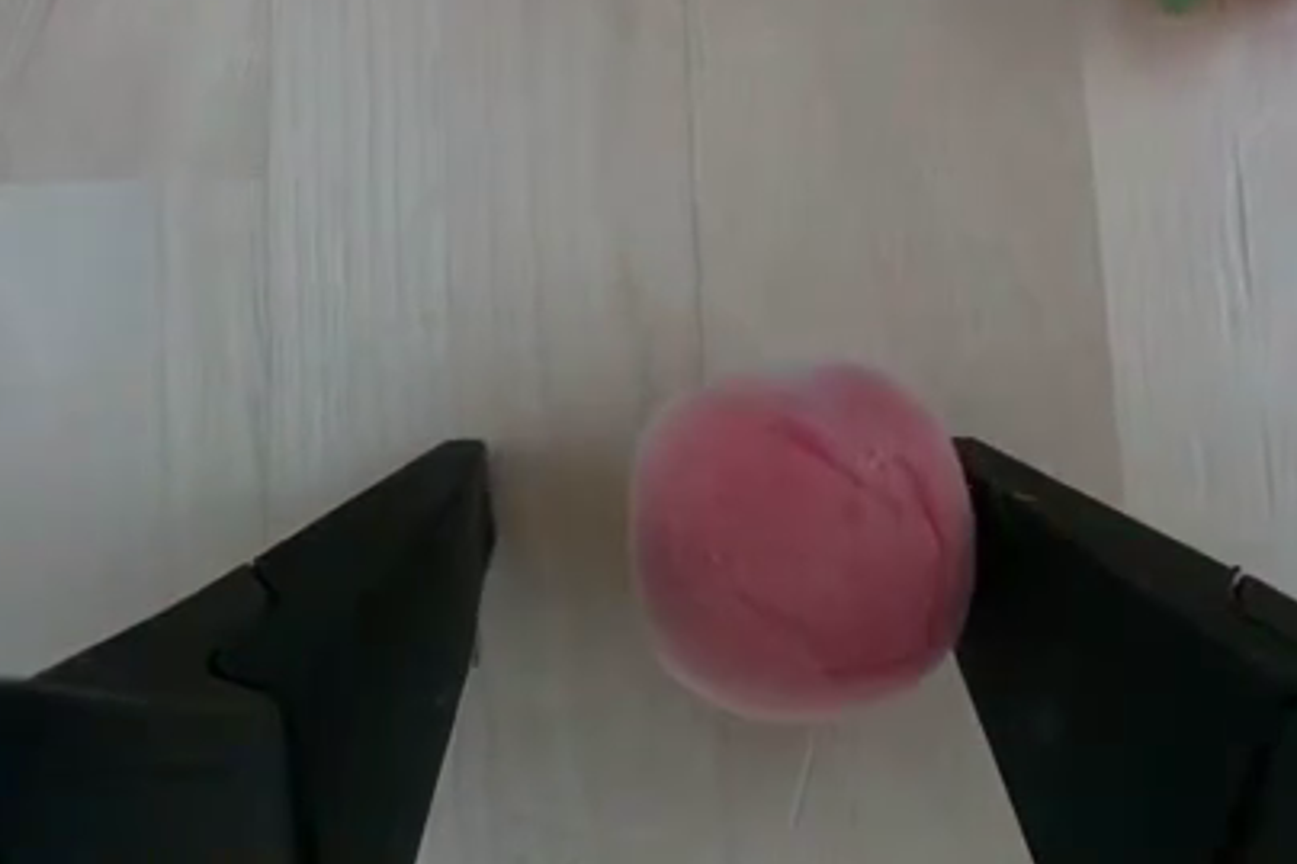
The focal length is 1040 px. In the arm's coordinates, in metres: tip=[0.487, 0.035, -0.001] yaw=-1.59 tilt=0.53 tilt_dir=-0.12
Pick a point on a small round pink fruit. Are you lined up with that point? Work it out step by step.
Small round pink fruit: pixel (804, 541)
Where the gripper would land: (715, 489)
Offset right in the image ≈ 0.004 m
Offset up in the image ≈ -0.004 m
Image right, in the arm's axes = (cos(yaw), sin(yaw)) = (cos(-1.59), sin(-1.59)) = (-0.019, -1.000)
Image up, in the arm's axes = (-sin(yaw), cos(yaw)) = (1.000, -0.019)
Move = offset right × image right + offset up × image up = 0.004 × (-0.019, -1.000) + (-0.004) × (1.000, -0.019) = (-0.004, -0.004) m
New position = tip + move = (0.487, 0.035) + (-0.004, -0.004) = (0.483, 0.031) m
Length of the move = √((-0.004)² + (-0.004)²) = 0.006 m
Lined up (within 0.02 m)? 0.006 < 0.02, so yes
